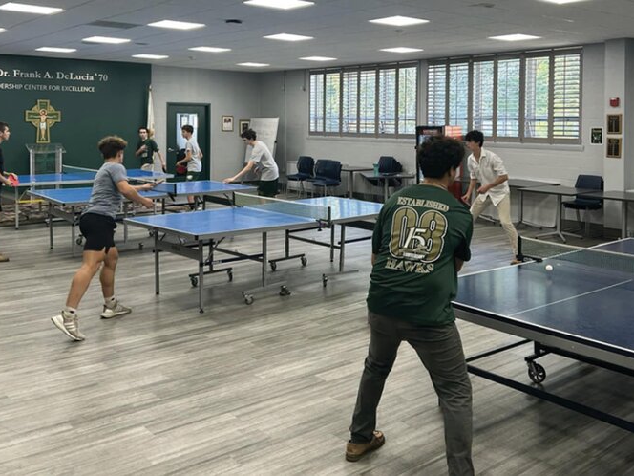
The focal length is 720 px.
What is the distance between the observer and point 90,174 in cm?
1271

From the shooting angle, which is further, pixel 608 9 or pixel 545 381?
pixel 608 9

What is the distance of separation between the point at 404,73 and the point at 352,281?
7.85 metres

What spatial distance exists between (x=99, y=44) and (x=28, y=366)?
8299mm

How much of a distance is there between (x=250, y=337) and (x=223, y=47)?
25.2ft

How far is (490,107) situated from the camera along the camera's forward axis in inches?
499

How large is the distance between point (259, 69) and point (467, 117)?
5777mm

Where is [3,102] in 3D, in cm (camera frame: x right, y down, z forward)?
(-616, -266, 1447)

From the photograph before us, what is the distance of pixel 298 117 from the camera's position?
17.1 m

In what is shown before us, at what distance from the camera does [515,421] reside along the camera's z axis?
3966mm

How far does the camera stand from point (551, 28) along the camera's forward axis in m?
9.18

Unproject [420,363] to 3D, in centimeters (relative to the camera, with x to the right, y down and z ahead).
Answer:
(71, 86, 491)

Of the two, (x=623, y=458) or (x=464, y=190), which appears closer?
(x=623, y=458)

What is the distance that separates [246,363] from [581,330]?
255 cm

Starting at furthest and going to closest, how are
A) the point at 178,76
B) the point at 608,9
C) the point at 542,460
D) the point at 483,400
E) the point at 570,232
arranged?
the point at 178,76, the point at 570,232, the point at 608,9, the point at 483,400, the point at 542,460

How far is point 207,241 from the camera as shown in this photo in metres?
7.95

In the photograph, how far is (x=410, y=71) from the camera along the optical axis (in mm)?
14197

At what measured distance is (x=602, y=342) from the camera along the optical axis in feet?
9.70

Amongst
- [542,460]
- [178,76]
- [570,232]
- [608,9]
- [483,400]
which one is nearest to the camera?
[542,460]

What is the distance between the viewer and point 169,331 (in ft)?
19.1

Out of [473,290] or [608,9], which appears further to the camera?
[608,9]

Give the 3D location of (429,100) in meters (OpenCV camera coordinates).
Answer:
(2.17, -2.65, 13.83)

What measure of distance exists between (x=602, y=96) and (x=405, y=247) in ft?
29.6
